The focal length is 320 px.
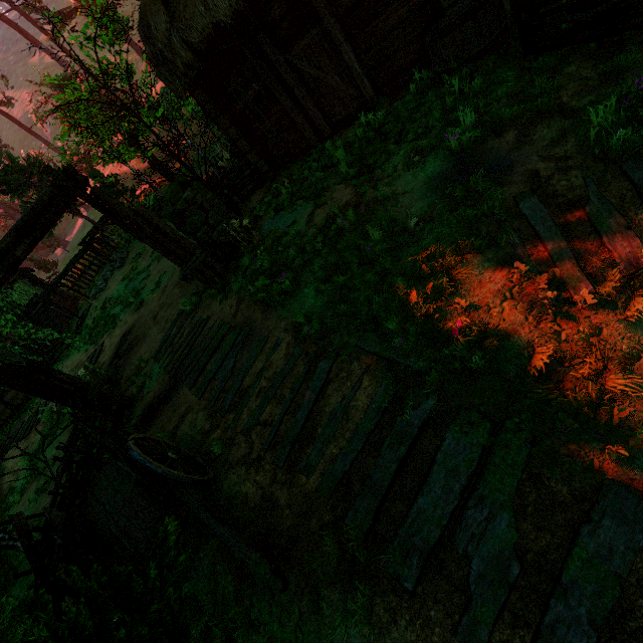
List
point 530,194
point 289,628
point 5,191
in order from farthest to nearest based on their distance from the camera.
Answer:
point 5,191, point 530,194, point 289,628

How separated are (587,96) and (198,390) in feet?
22.7

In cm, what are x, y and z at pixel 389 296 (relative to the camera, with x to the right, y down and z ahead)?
(85, -31, 404)

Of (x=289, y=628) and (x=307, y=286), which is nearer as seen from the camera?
(x=289, y=628)

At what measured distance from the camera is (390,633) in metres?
2.32

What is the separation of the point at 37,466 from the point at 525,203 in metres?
12.9

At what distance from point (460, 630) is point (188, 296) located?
347 inches

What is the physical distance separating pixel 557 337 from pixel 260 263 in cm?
497

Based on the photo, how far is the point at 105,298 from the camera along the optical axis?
15.5 metres

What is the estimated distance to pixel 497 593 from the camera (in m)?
2.10

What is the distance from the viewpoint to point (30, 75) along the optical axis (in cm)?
6372

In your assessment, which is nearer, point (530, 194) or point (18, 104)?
point (530, 194)

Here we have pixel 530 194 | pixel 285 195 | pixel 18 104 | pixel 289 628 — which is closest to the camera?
pixel 289 628

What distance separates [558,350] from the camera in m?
2.54

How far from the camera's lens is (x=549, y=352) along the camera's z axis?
2596 millimetres

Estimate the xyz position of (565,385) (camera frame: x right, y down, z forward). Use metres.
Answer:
(1.87, 0.49, 2.47)

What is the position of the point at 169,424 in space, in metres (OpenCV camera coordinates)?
(-2.75, 1.86, 5.80)

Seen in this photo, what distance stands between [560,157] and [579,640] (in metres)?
4.12

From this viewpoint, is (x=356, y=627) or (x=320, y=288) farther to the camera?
(x=320, y=288)

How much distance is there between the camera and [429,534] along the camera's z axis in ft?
8.18

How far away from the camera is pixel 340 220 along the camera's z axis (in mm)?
5199

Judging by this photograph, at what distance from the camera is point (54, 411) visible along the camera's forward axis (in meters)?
10.5

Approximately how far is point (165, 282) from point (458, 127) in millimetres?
9924
